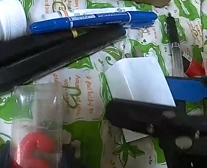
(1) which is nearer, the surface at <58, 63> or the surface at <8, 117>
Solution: The surface at <8, 117>
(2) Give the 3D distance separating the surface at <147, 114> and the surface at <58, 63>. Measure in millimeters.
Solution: About 67 mm
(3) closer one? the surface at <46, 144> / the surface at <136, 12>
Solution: The surface at <46, 144>
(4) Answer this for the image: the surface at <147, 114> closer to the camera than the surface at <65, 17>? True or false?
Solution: True
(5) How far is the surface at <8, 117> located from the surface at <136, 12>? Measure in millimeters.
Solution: About 145 mm
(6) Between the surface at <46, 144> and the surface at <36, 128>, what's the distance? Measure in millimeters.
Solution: About 11 mm
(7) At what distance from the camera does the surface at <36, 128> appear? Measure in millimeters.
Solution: About 100 mm
